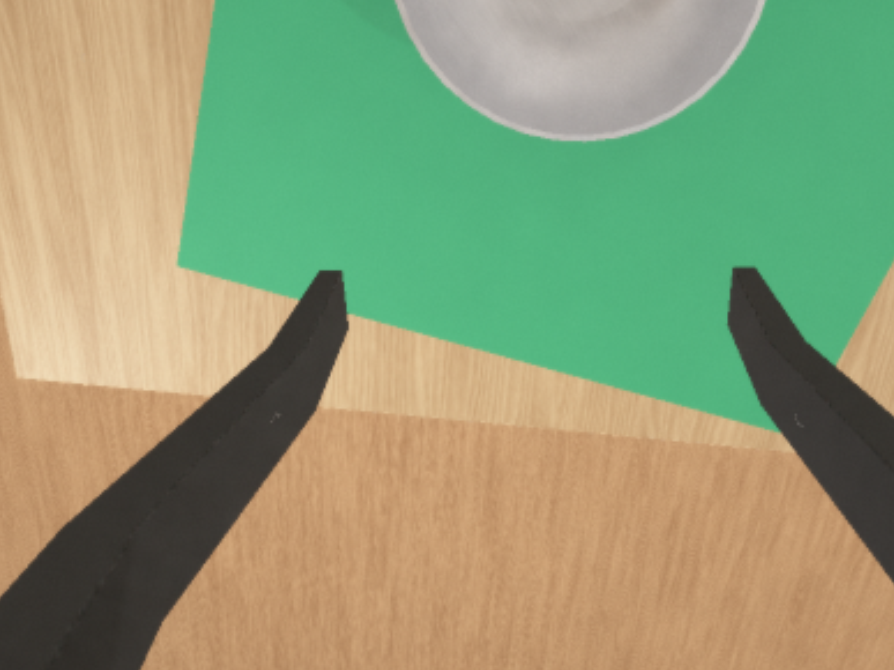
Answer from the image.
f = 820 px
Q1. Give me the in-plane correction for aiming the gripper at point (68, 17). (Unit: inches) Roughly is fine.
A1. Left 9 in, up 1 in.

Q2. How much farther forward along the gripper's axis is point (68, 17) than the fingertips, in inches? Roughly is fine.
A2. Approximately 11 in.

